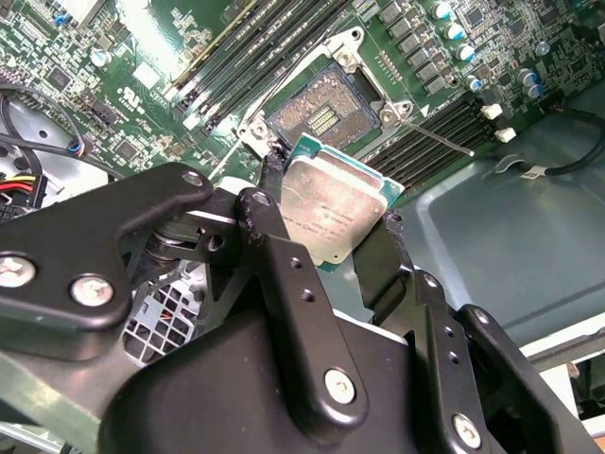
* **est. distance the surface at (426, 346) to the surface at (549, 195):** 7 inches
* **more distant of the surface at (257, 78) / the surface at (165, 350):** the surface at (165, 350)
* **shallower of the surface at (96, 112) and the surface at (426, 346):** the surface at (426, 346)
